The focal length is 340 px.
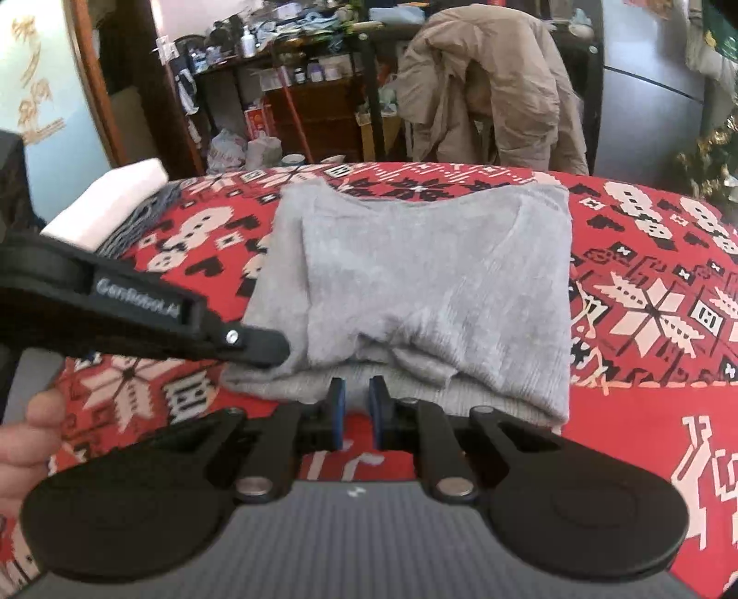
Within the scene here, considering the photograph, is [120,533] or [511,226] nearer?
[120,533]

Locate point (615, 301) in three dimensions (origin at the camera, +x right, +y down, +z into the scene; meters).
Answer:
(0.187, -0.002, 0.194)

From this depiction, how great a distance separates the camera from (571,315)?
0.636 feet

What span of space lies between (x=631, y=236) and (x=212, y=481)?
362mm

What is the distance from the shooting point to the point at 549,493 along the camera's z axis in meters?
0.049

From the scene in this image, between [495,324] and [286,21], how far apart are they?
2072 millimetres

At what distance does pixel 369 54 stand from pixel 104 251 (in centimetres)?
137.9

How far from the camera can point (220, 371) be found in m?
0.201

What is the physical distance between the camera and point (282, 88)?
148.8 cm

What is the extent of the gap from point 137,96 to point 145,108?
7.50 inches

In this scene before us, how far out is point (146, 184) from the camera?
37.1cm

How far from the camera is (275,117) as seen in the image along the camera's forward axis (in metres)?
1.701

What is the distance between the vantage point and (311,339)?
7.42 inches

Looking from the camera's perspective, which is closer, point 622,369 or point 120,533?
point 120,533

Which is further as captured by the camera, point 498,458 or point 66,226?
point 66,226

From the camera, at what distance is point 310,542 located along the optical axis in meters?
0.041

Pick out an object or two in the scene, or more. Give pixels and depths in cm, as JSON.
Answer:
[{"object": "white folded cloth", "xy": [110, 202], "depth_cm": 32.1}, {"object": "beige jacket", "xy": [484, 82], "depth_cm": 75.8}, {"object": "red patterned blanket", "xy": [645, 294], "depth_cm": 19.2}]

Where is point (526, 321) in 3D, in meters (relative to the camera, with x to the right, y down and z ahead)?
(0.096, 0.010, 0.176)
